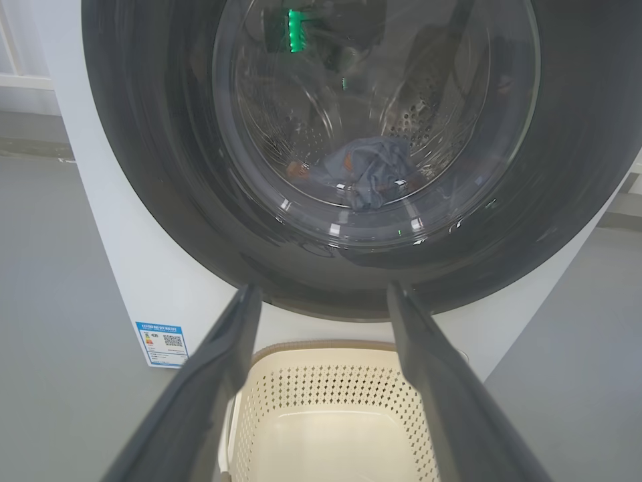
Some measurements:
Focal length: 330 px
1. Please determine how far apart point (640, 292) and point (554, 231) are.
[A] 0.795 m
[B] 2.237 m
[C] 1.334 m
[A] 0.795 m
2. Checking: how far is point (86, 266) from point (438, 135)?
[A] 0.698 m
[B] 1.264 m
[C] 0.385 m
[A] 0.698 m
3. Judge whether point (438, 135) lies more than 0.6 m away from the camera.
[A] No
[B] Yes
[A] No
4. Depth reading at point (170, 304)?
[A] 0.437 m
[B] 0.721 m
[A] 0.437 m
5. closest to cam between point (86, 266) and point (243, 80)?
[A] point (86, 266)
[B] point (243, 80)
[B] point (243, 80)
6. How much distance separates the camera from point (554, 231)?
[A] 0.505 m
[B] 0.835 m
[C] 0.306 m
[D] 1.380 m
[C] 0.306 m
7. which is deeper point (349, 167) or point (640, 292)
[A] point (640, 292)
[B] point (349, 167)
[A] point (640, 292)
